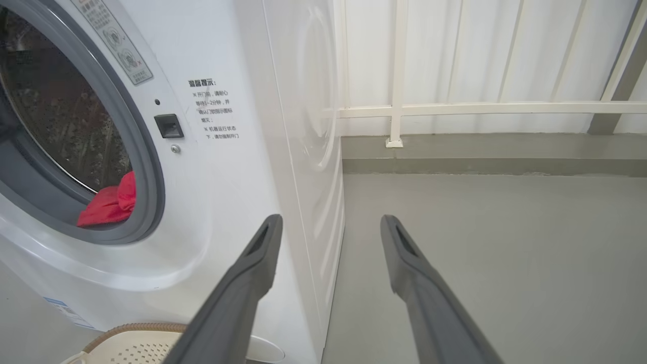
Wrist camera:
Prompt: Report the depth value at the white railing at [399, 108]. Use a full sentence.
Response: The distance between the lens and the white railing at [399, 108] is 90.1 cm.

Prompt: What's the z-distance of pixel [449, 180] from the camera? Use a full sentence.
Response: By my estimate, pixel [449, 180] is 86.4 cm from the camera.

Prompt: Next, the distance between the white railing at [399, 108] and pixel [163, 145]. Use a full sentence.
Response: The distance separating the white railing at [399, 108] and pixel [163, 145] is roughly 82.8 cm.

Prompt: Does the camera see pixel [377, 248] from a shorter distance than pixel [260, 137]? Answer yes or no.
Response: no

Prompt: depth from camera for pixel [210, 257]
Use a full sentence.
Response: The camera's distance to pixel [210, 257] comes out to 28.1 cm.

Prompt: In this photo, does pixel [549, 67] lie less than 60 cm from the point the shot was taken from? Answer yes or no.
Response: no

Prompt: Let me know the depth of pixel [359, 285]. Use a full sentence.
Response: Pixel [359, 285] lies at roughly 56.0 cm from the camera.

